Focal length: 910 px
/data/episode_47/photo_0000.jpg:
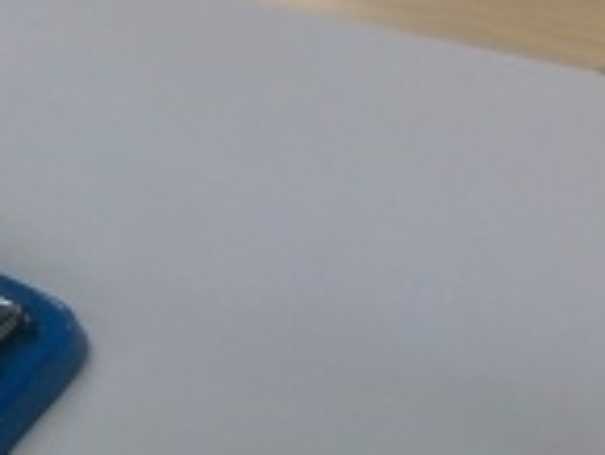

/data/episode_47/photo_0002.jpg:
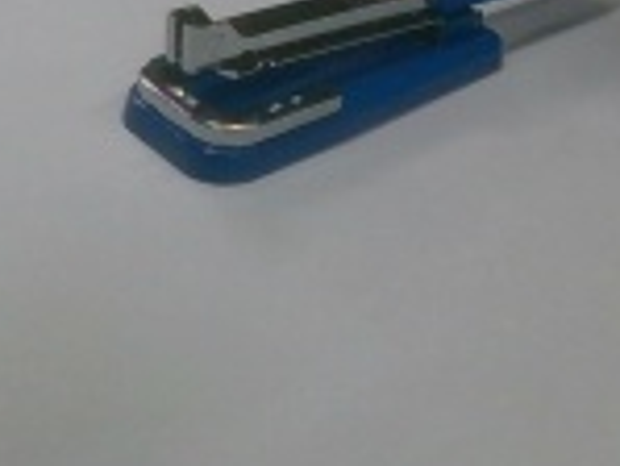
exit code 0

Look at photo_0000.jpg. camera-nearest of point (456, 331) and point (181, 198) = Point (456, 331)
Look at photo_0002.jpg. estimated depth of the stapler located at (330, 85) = 11.3 inches
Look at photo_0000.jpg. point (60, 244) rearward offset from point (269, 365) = 1.2 inches
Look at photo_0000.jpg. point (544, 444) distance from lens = 6.9 inches
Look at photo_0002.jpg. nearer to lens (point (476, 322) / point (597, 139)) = Point (476, 322)
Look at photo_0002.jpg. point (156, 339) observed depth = 8.3 inches
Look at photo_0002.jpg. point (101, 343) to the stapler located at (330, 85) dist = 4.7 inches
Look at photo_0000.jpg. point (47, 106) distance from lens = 10.5 inches
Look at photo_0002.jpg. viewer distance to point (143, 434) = 7.4 inches
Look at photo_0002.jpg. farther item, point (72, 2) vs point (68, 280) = Point (72, 2)
